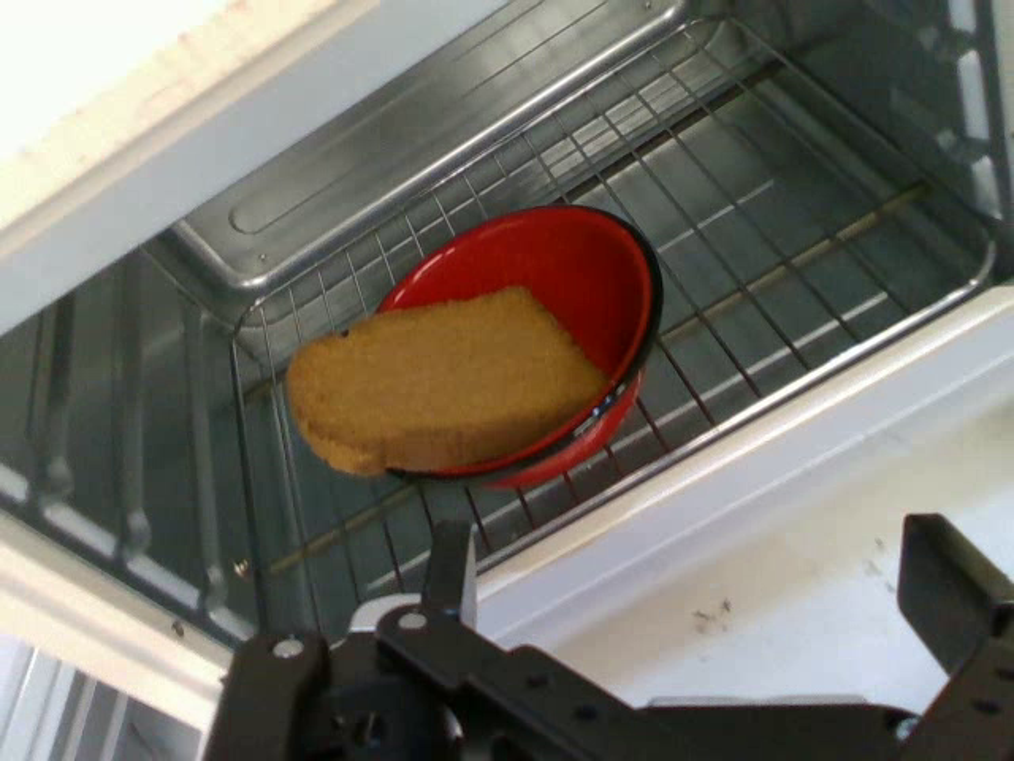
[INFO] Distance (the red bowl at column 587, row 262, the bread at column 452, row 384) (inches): 4
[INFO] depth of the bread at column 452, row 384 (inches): 17
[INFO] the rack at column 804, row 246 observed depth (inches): 19
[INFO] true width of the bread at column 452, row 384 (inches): 5
